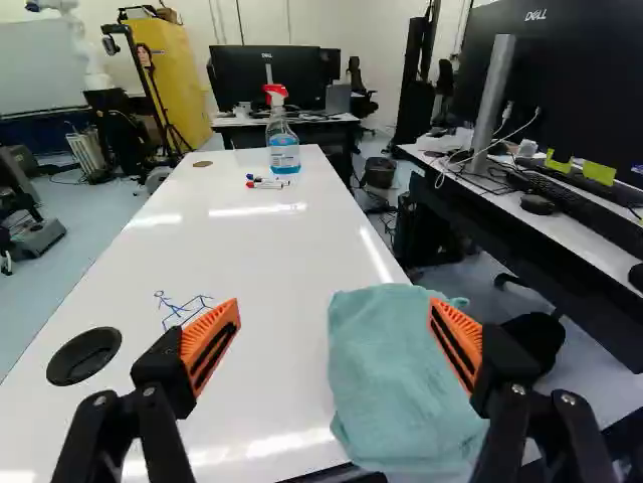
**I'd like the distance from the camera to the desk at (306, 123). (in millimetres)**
1914 millimetres

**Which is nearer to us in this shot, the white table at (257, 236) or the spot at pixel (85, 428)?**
The spot at pixel (85, 428)

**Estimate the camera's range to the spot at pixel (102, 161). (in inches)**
114.7 inches

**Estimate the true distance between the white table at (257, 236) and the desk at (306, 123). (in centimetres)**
168.9 centimetres

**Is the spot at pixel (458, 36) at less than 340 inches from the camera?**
Yes

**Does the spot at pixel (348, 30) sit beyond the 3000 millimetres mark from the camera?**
Yes

